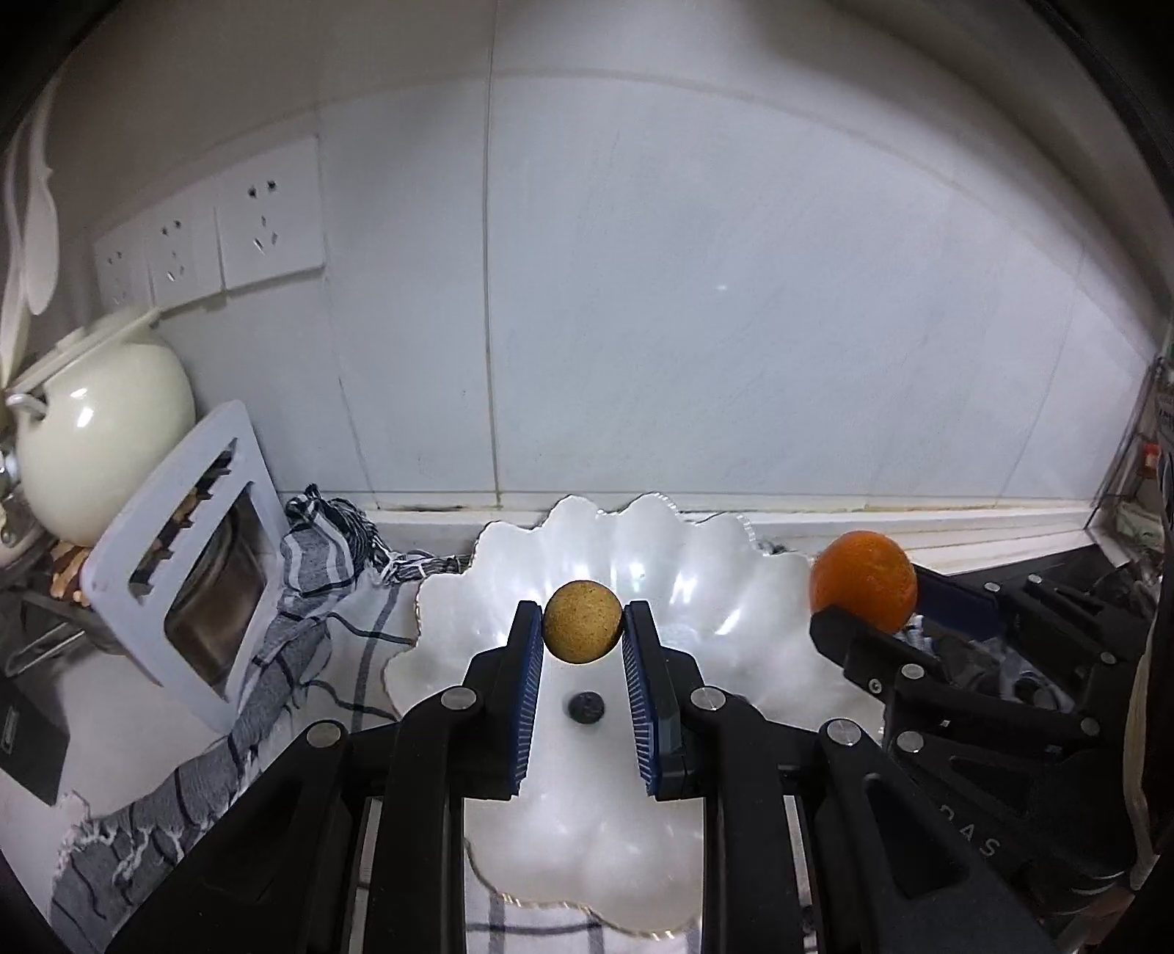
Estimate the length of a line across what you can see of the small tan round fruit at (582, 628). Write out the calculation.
Actual size: about 2.3 cm
Endpoints: (582, 580), (582, 663)
Size in pixels = 663 - 580 = 83 px
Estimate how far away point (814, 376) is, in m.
0.30
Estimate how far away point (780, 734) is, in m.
0.07
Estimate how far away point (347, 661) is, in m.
0.28
